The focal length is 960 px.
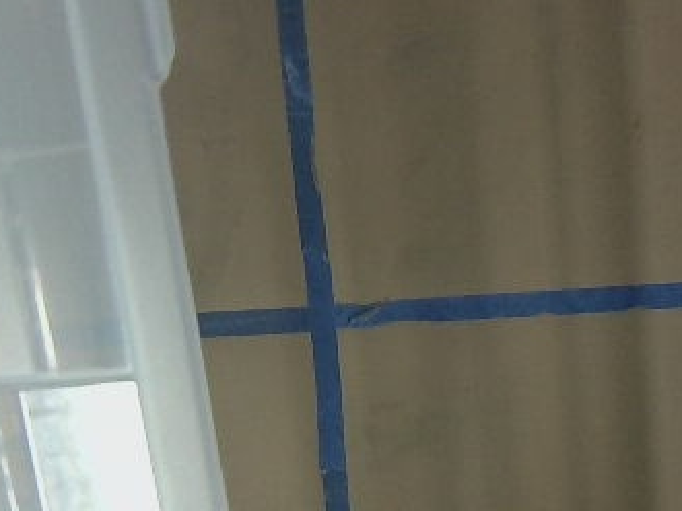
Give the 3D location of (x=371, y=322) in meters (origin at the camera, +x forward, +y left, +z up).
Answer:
(0.373, -0.012, -0.026)

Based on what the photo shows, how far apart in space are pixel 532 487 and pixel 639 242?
0.351 ft

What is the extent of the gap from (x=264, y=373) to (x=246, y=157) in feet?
0.273

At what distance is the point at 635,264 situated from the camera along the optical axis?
358mm

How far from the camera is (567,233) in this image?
360 mm

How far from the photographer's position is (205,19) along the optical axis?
365 millimetres

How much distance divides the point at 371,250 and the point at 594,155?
3.59 inches

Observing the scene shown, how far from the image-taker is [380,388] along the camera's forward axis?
0.376 meters

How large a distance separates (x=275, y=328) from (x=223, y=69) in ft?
0.321

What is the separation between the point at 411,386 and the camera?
0.374 m

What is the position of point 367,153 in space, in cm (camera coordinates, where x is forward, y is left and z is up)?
(36.5, -1.0, 3.8)

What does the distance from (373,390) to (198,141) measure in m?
0.115

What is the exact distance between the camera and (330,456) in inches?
15.02

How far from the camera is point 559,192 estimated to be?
359mm

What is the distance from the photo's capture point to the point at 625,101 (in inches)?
13.85

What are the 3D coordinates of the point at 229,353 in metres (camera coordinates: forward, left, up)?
(0.380, 0.043, -0.038)

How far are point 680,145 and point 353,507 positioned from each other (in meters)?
0.191

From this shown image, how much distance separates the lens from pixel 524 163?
0.359 meters
